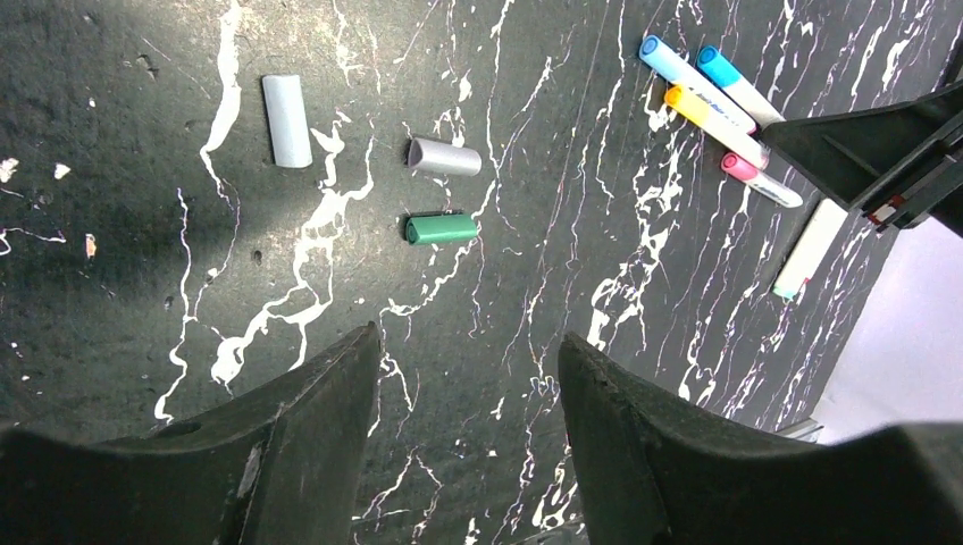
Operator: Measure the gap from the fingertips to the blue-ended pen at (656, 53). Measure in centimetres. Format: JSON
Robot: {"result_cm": 19.2}
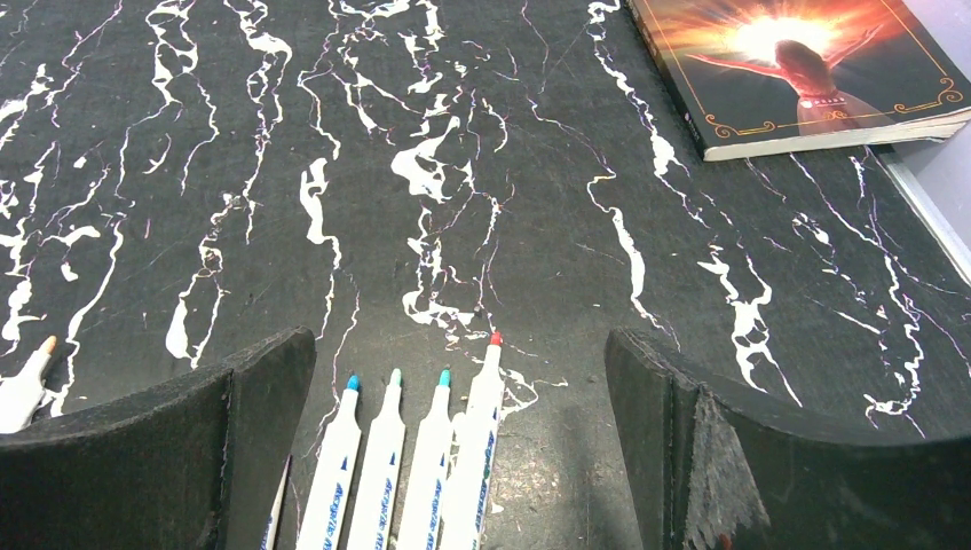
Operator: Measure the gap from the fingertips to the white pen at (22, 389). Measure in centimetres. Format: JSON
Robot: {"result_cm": 17.7}
